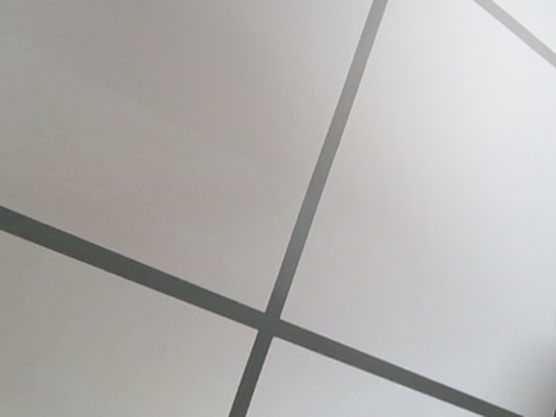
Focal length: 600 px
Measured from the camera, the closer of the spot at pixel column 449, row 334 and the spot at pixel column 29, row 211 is the spot at pixel column 29, row 211.
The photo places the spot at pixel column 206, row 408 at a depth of 11.9 cm.
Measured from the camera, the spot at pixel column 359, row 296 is 14.0 cm away.
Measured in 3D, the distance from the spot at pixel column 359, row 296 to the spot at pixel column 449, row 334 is 3.0 cm.
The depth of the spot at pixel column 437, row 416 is 14.9 cm.
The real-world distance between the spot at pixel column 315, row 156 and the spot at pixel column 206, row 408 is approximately 5.9 cm.
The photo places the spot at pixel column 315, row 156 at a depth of 13.6 cm.
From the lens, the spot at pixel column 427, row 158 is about 15.3 cm away.
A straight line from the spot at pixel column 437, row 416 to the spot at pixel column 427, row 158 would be 6.5 cm long.
